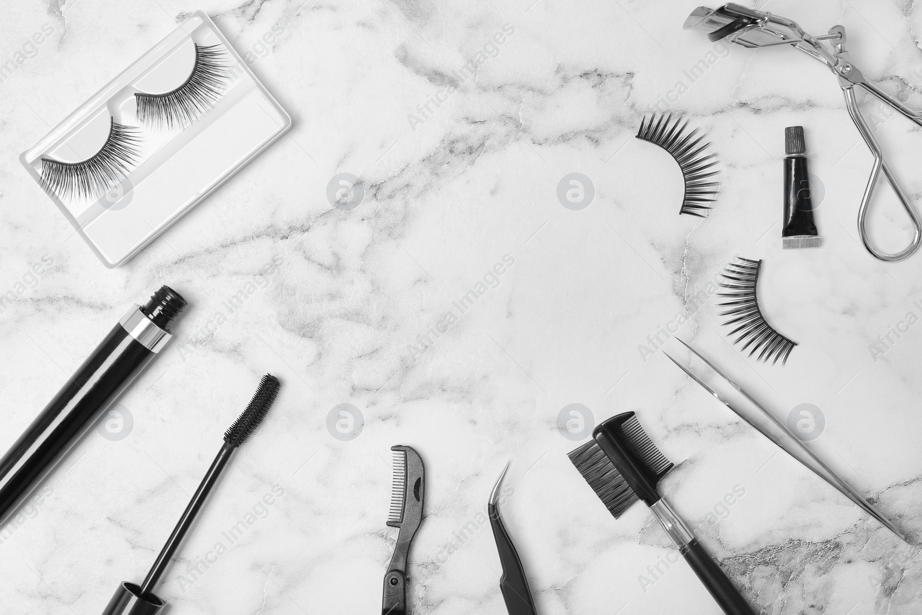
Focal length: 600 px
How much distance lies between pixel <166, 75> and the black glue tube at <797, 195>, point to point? 8.8 inches
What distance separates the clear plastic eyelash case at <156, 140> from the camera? 8.2 inches
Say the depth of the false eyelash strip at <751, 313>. 8.6 inches
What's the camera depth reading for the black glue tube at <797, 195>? 8.4 inches
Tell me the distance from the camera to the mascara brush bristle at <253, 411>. 8.3 inches
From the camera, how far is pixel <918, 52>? 8.6 inches
